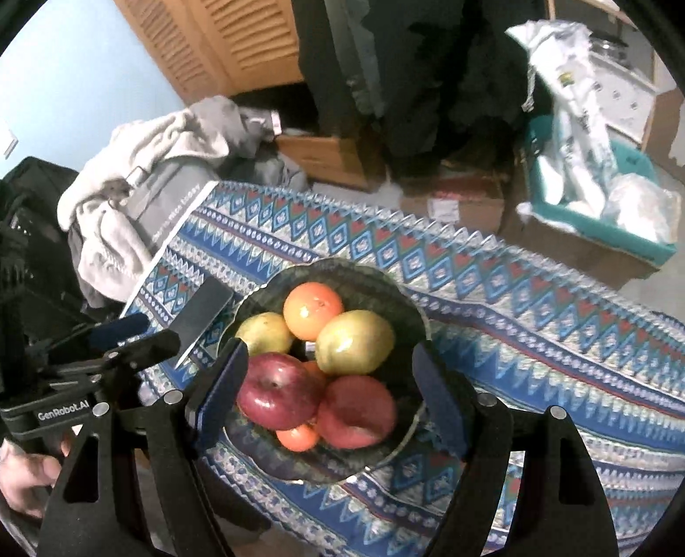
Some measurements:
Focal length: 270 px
Pixel (x=222, y=98) nearer to the lens than pixel (x=332, y=417)? Yes or no? Answer: No
Distance of pixel (x=453, y=228) from the lens? Answer: 313 millimeters
How far away does pixel (x=147, y=412) sit from the point where this was shot? Answer: 59 millimeters
What's the depth of pixel (x=409, y=249) in this frame? Answer: 324 millimeters
Please tell me the depth of pixel (x=322, y=192) as seen from the camera. Answer: 951 millimeters
Please verify whether the lens is less than 200 millimeters from pixel (x=352, y=41). Yes or no? Answer: No
Work out how far pixel (x=352, y=41) is from pixel (x=409, y=249). Answer: 382 millimeters
So how far is pixel (x=332, y=417) from pixel (x=453, y=228)? Answer: 253 millimeters
